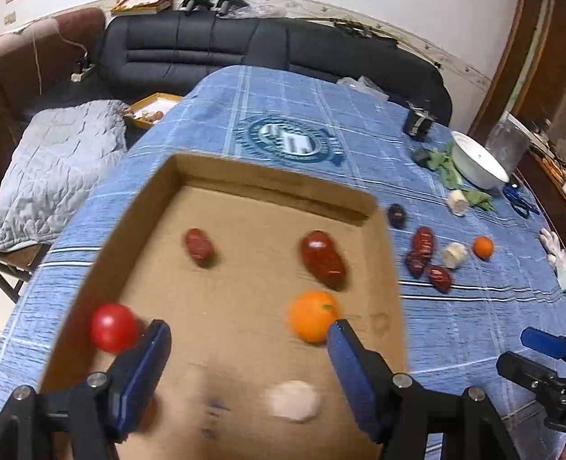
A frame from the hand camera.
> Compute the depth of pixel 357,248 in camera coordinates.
25.8cm
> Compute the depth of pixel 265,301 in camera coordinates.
19.6cm
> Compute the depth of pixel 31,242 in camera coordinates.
42.6cm
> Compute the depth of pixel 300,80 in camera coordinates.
56.1cm
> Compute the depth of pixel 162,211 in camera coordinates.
23.1cm
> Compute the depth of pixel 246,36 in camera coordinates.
103.5cm
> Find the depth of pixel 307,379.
16.3cm
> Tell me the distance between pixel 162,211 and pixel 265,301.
12.2cm
